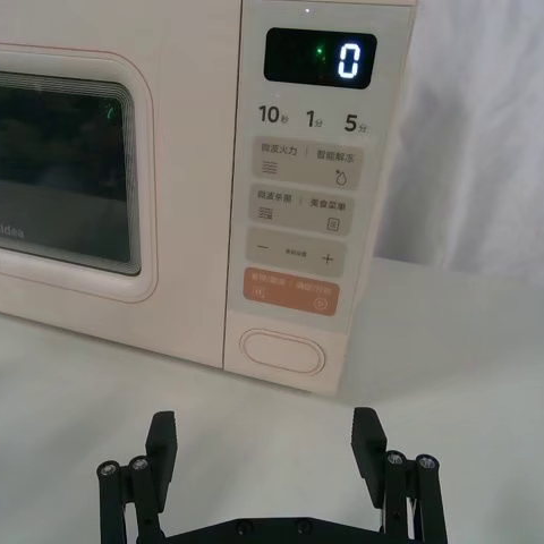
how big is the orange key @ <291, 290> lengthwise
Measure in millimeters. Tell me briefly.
Around 59 millimeters, longest side.

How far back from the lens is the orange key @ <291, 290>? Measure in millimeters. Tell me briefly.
The camera is 276 millimeters from the orange key @ <291, 290>.

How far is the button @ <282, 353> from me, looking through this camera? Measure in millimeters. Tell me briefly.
Roughly 299 millimeters.

